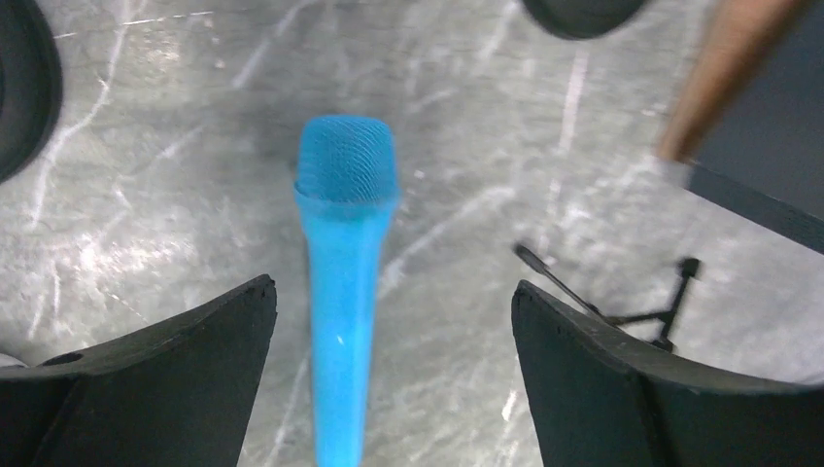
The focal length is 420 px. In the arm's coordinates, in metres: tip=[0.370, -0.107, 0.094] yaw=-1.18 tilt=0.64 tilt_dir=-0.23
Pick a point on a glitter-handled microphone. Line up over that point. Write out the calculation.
Glitter-handled microphone: at (347, 194)
Spot straight below the gripper: (357, 240)
Offset right in the picture ≈ -0.004 m
Offset up in the picture ≈ 0.023 m
Picture right, in the arm's axes = (cos(yaw), sin(yaw)) = (cos(-1.18), sin(-1.18)) = (0.381, -0.925)
Picture up, in the arm's axes = (-sin(yaw), cos(yaw)) = (0.925, 0.381)
Move = offset right × picture right + offset up × picture up = -0.004 × (0.381, -0.925) + 0.023 × (0.925, 0.381) = (0.020, 0.012) m
Goal = tip + move = (0.370, -0.107) + (0.020, 0.012) = (0.390, -0.095) m
Length of the move = √(0.020² + 0.012²) = 0.023 m
Lined up before the move (within 0.02 m)? 0.023 ≥ 0.02, so no
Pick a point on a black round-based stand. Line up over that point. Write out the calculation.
Black round-based stand: at (29, 60)
Spot straight below the gripper: (357, 240)
Offset right in the picture ≈ -0.108 m
Offset up in the picture ≈ 0.074 m
Picture right, in the arm's axes = (cos(yaw), sin(yaw)) = (cos(-1.18), sin(-1.18)) = (0.381, -0.925)
Picture up, in the arm's axes = (-sin(yaw), cos(yaw)) = (0.925, 0.381)
Move = offset right × picture right + offset up × picture up = -0.108 × (0.381, -0.925) + 0.074 × (0.925, 0.381) = (0.027, 0.128) m
Goal = tip + move = (0.370, -0.107) + (0.027, 0.128) = (0.397, 0.021) m
Length of the move = √(0.027² + 0.128²) = 0.131 m
Lined up before the move (within 0.02 m)? 0.131 ≥ 0.02, so no
